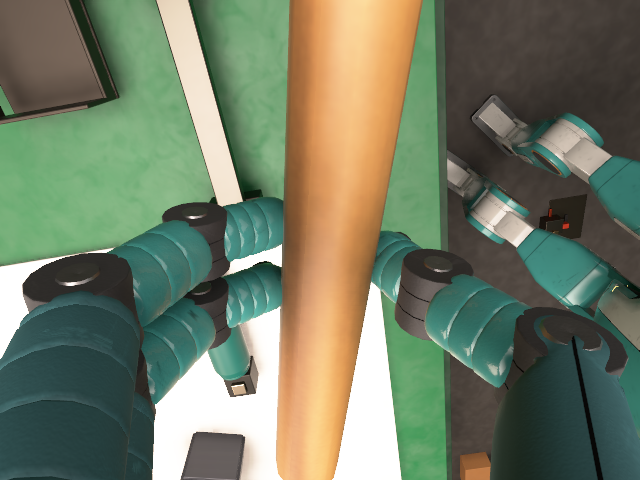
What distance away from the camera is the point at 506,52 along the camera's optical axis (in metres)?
1.162

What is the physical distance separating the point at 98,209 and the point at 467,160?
3.664ft

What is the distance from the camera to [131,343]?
2.61 inches

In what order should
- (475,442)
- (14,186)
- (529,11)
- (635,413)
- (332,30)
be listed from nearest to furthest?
1. (332,30)
2. (635,413)
3. (14,186)
4. (529,11)
5. (475,442)

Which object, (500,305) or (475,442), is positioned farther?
(475,442)

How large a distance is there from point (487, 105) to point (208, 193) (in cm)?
99.4

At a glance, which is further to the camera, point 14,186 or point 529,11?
point 529,11

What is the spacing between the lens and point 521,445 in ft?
0.199

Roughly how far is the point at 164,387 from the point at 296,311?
1.59 inches

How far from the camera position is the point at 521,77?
119.5cm

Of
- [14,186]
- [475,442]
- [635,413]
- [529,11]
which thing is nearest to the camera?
[635,413]

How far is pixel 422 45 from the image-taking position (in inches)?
18.70

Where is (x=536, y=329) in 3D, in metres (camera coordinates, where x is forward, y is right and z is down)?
(0.081, 0.044, 0.018)

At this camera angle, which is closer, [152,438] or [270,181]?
[152,438]

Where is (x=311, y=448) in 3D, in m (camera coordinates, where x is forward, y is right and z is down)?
(0.149, -0.003, 0.078)

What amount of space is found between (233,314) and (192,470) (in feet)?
2.362

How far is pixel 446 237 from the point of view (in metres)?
0.652

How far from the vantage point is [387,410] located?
0.753 m

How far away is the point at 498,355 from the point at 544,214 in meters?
1.530

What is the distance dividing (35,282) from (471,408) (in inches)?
82.32

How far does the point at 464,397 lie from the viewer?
182.0 cm

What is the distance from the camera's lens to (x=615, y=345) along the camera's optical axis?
7.8 centimetres

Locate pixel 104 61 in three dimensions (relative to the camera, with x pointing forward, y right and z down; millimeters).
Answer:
(457, -248, -205)
